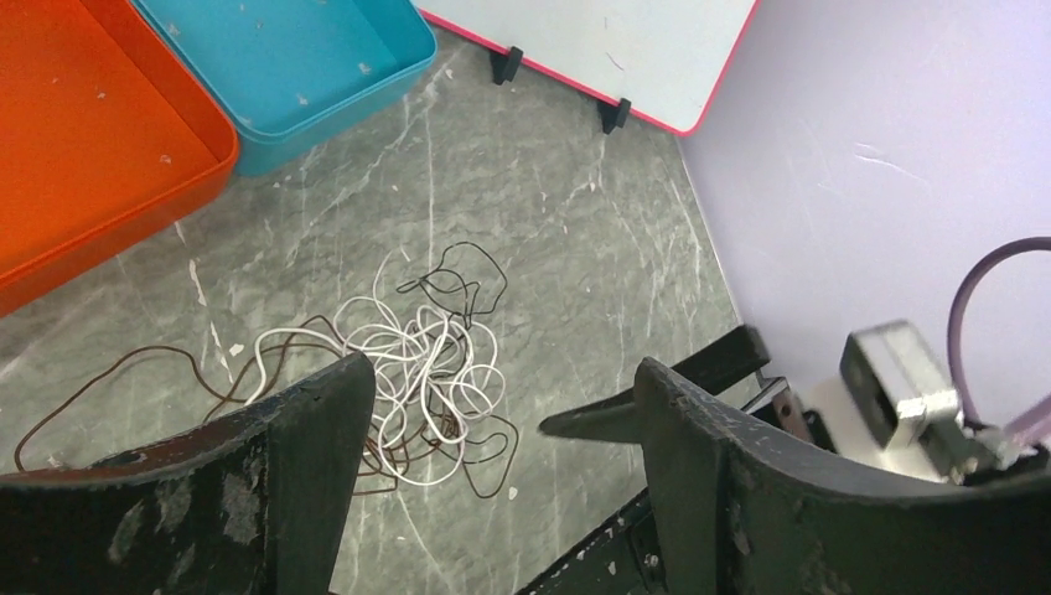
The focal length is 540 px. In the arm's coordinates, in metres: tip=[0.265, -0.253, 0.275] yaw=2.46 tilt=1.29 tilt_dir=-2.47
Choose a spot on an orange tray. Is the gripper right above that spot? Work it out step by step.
Orange tray: at (118, 136)
Where the gripper would land: (266, 427)
Error right in the picture ~ -0.116 m
Error up in the picture ~ 0.167 m
Picture right, in the arm's axes = (cos(yaw), sin(yaw)) = (cos(2.46), sin(2.46)) = (-0.777, 0.630)
Picture up, in the arm's axes = (-sin(yaw), cos(yaw)) = (-0.630, -0.777)
Move = error right * picture right + error up * picture up = -0.116 * (-0.777, 0.630) + 0.167 * (-0.630, -0.777) = (-0.015, -0.203) m
Goal = tip + move = (0.265, -0.253) + (-0.015, -0.203) = (0.250, -0.456) m
Distance to move = sqrt((-0.015)**2 + (-0.203)**2) = 0.204 m
Lined up (within 0.02 m)? 0.204 >= 0.02, so no
